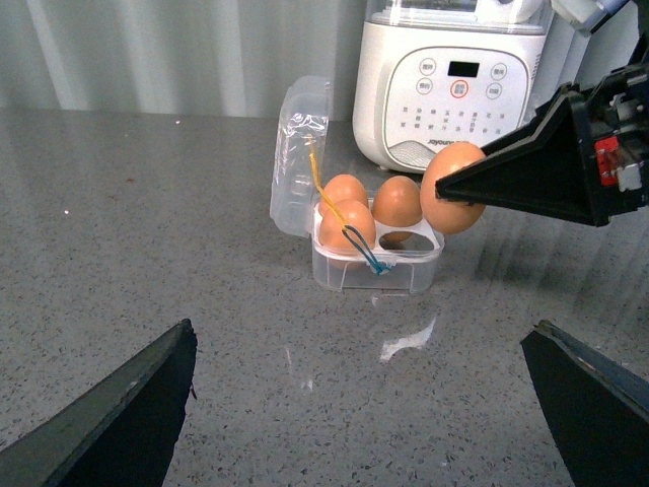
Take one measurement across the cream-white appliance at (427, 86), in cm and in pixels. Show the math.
Physical size ≈ 19.1 cm
Edges: (357, 86), (531, 86)
Size in the image = 531 - 357 = 174 px
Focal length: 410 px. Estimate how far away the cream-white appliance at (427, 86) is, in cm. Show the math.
Depth = focal length × physical size / size in the image = 410 × 19.1 / 174 = 45.0 cm
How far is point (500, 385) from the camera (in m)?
0.24
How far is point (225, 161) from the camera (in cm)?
53.2
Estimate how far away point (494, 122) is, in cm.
44.2
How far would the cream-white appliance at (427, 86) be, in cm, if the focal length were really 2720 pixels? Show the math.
Depth = focal length × physical size / size in the image = 2720 × 19.1 / 174 = 298.6 cm
